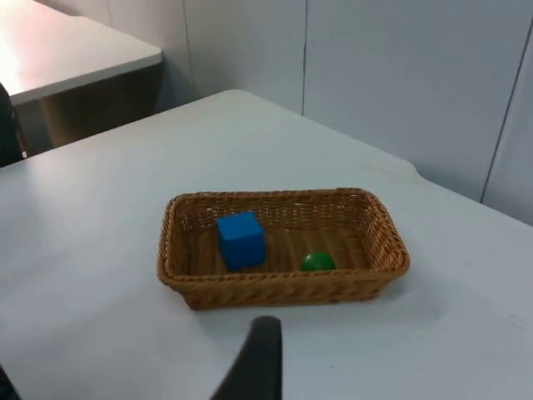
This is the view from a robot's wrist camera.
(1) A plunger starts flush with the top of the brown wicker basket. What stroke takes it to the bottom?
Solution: 0.056 metres.
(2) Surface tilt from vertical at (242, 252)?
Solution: 1°.
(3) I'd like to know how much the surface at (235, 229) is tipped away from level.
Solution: 1°.
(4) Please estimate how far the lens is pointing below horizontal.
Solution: 35°.
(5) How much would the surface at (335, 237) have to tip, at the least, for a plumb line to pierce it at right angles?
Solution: 1°.
